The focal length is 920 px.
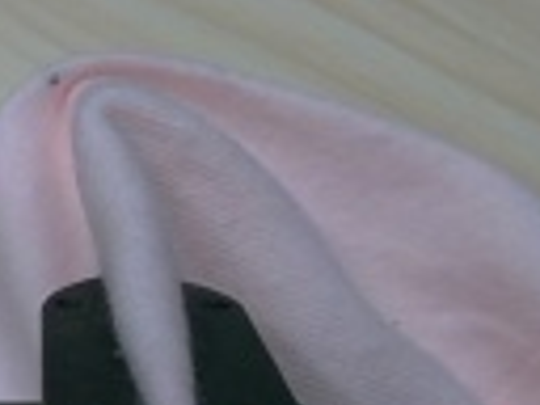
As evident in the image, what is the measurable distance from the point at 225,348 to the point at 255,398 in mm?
10

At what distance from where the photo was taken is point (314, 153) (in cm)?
15.7

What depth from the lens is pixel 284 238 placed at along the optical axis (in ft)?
0.412

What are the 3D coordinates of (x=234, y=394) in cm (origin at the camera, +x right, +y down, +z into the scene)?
(-0.3, 1.7, 8.1)

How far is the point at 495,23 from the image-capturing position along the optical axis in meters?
0.192

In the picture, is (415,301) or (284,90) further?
(284,90)

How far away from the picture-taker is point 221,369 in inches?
3.36

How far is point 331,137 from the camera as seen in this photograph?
0.520ft

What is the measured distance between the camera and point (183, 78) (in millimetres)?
170

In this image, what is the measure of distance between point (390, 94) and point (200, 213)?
6.3 centimetres

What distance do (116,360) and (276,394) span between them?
1.6cm

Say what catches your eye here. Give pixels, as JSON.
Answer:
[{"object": "soft pale-pink cotton sock", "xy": [339, 251]}]

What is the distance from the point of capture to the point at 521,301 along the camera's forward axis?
0.138 metres

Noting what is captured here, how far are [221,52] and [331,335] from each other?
8.1 cm

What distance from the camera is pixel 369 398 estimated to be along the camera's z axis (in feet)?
0.373

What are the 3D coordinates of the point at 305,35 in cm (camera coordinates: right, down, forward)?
(0.6, -3.2, 18.7)
